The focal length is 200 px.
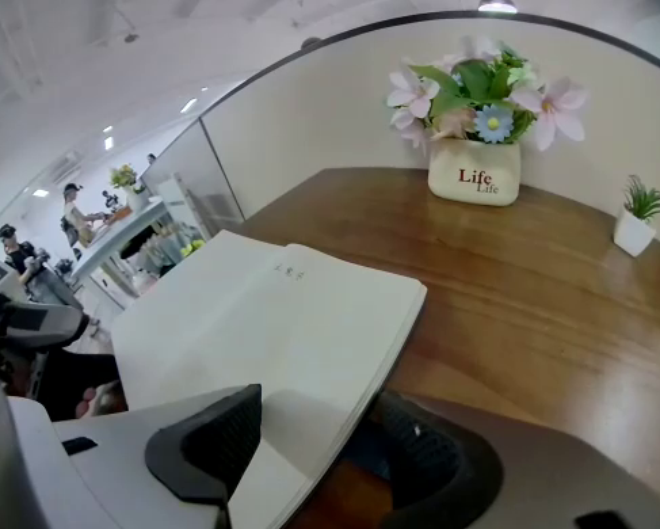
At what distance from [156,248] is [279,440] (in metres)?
1.01

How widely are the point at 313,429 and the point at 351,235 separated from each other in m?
0.18

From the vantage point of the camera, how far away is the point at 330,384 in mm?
100

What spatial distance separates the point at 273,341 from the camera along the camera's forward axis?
127mm

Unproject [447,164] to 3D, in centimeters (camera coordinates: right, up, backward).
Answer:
(14.3, 12.4, -22.4)

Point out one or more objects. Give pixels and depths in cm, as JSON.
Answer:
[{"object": "page", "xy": [270, 341], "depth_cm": 12.8}]

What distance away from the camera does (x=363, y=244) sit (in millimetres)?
207

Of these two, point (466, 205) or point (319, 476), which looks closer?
point (319, 476)

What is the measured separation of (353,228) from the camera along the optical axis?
0.24 meters

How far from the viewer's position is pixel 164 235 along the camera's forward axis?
2.617ft

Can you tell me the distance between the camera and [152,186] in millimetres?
1520

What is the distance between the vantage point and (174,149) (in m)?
0.85

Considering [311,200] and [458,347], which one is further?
[311,200]

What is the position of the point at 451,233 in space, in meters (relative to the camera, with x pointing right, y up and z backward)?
(0.123, 0.033, -0.192)

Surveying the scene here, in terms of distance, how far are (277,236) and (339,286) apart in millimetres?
145

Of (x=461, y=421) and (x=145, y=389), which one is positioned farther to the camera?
(x=145, y=389)

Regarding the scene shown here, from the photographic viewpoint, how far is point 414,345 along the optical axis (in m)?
0.12

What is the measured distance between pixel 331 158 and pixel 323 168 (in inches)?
1.54
